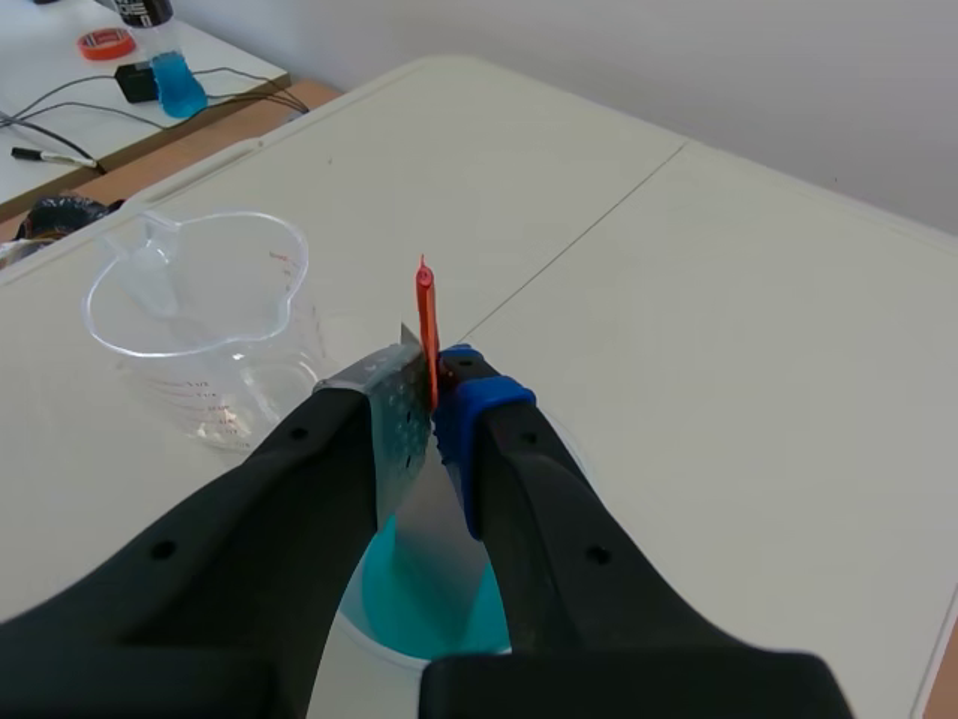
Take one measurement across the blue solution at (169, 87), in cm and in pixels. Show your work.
Physical size ≈ 5.7 cm
Edge pixels: (158, 93), (192, 76)
Size in pixels = √((192 - 158)² + (93 - 76)²) = 38 px
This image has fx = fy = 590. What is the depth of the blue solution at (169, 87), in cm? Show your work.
Depth = focal length · physical size / size in pixels = 590 · 5.7 / 38 = 88.5 cm
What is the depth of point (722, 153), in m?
0.45
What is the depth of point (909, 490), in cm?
27.5
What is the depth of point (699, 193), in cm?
42.0
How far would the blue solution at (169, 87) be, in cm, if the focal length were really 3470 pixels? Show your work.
Depth = focal length · physical size / size in pixels = 3470 · 5.7 / 38 = 520.5 cm
